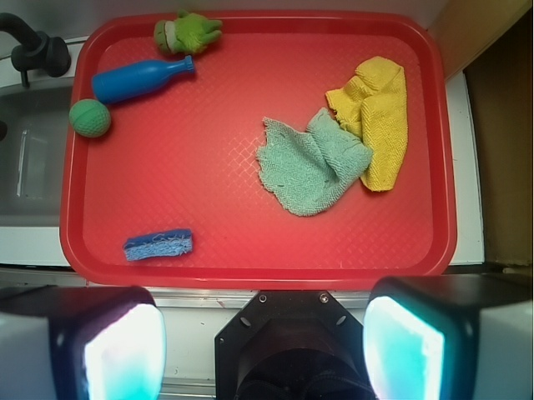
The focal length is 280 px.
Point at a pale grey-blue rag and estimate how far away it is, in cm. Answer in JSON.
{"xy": [312, 167], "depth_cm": 28.0}
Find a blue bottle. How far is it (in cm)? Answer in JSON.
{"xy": [137, 79], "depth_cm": 28.4}
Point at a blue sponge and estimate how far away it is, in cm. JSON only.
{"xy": [158, 245], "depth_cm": 26.1}
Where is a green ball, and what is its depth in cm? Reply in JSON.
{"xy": [90, 117], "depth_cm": 27.3}
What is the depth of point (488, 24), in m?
0.21
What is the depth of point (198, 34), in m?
0.29
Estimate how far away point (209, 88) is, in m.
0.30
